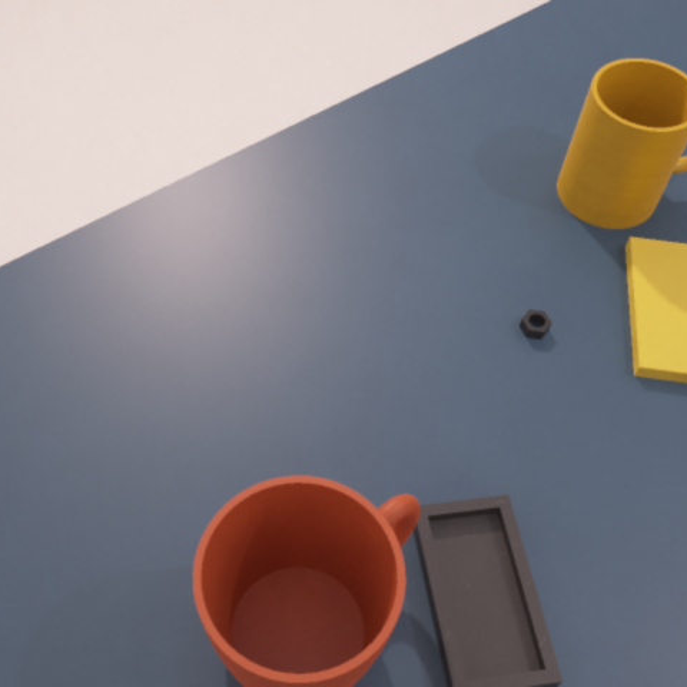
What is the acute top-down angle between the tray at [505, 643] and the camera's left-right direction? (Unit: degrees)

Approximately 81 degrees

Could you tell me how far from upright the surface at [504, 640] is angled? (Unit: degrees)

Approximately 90 degrees

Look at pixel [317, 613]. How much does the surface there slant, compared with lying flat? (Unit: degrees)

Approximately 0 degrees

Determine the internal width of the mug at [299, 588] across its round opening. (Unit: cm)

Approximately 8.2 centimeters

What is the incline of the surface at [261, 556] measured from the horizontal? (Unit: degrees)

Approximately 82 degrees

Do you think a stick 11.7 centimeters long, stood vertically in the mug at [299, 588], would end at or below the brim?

Nope

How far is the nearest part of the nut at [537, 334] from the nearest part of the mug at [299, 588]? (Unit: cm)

Approximately 16.4 centimeters

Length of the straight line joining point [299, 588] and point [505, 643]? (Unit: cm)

Approximately 10.5 centimeters

